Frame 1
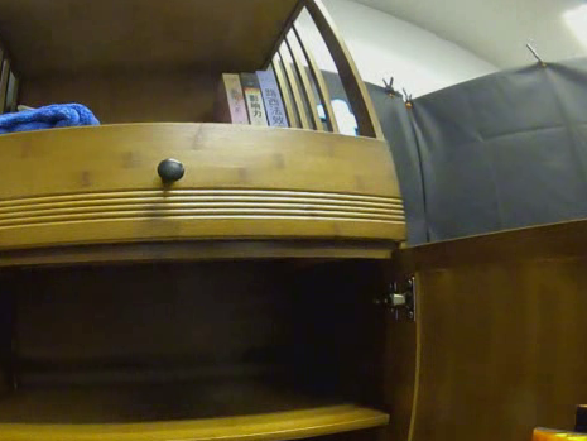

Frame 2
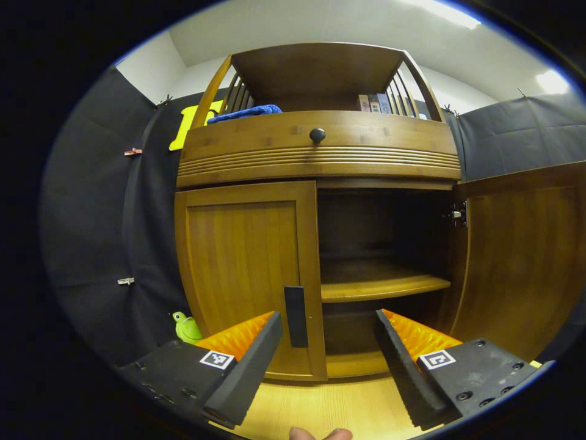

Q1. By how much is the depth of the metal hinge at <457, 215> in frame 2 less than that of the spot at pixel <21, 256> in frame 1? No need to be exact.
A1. 8 cm.

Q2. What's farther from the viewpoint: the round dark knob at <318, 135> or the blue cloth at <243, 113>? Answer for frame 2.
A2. The blue cloth.

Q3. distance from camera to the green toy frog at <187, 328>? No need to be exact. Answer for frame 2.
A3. 47 cm.

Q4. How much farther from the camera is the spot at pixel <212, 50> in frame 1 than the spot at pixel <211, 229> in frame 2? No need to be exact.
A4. 51 cm.

